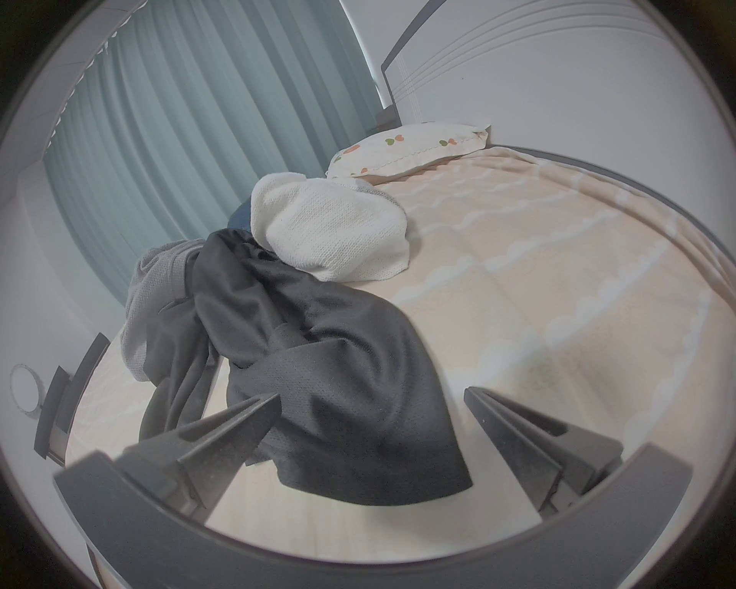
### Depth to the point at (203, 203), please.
The point at (203, 203) sits about 1102 mm away.

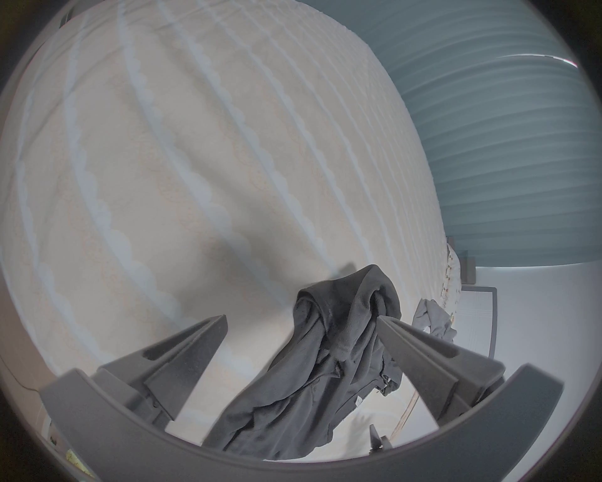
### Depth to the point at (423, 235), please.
The point at (423, 235) sits about 499 mm away.

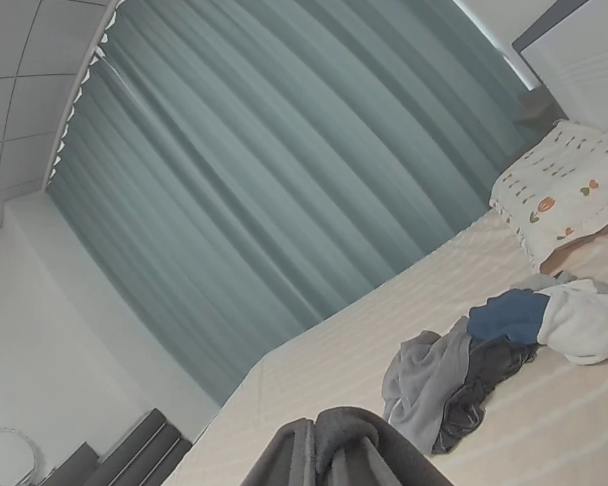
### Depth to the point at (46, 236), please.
The point at (46, 236) sits about 2637 mm away.

